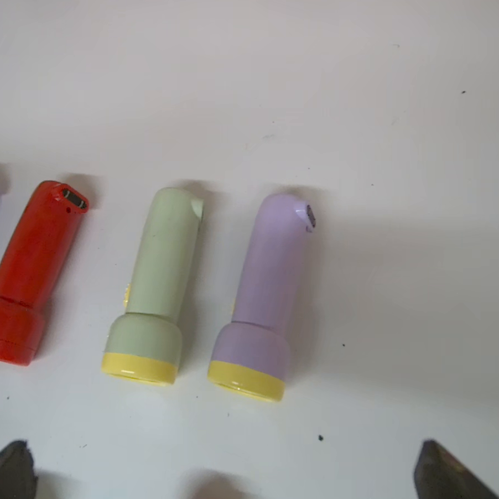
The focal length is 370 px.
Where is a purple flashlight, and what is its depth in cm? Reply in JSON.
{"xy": [250, 358], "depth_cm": 20.9}
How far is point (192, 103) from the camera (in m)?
0.327
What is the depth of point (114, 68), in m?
0.355
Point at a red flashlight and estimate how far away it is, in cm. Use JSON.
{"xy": [3, 328], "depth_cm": 24.0}
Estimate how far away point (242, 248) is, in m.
0.272
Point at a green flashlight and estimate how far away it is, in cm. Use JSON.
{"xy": [143, 349], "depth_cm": 22.1}
